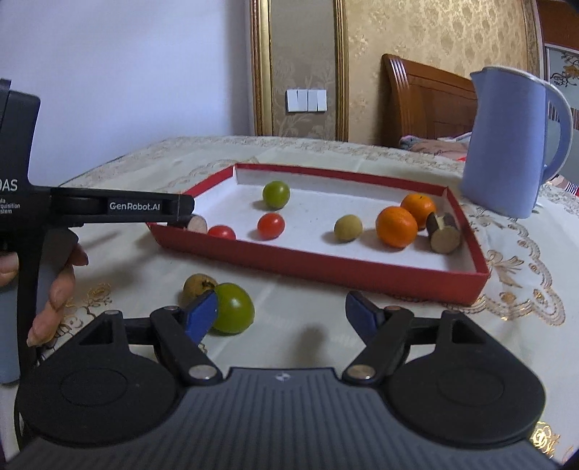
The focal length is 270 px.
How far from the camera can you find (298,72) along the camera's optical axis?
3.069ft

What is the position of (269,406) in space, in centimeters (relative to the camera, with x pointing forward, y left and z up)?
(4.7, 0.3, -3.6)

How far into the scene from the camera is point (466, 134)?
1.22 m

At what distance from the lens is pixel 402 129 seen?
108.8 centimetres

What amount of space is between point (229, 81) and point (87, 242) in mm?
911

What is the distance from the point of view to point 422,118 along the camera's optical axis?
3.670 feet

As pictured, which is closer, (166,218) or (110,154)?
(166,218)

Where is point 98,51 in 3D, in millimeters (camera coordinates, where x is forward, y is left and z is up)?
(628, 659, 636)

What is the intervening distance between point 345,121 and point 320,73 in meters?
0.24

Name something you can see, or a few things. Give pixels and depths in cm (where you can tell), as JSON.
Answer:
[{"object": "brownish fruit", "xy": [197, 286]}, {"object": "blue jug", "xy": [514, 145]}, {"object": "red tray", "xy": [326, 266], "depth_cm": 20.3}, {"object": "green fruit", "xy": [233, 307], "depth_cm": 16.6}, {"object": "small yellow fruit", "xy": [347, 228], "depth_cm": 25.5}]

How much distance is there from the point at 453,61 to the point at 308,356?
70.94 inches

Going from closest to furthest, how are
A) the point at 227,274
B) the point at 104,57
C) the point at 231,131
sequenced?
the point at 227,274
the point at 104,57
the point at 231,131

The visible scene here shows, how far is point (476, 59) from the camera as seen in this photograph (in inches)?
46.55

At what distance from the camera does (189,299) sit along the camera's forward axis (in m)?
0.19

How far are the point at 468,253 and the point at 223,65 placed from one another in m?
1.06

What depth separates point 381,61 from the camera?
1.05 metres

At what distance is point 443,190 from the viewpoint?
0.31 metres
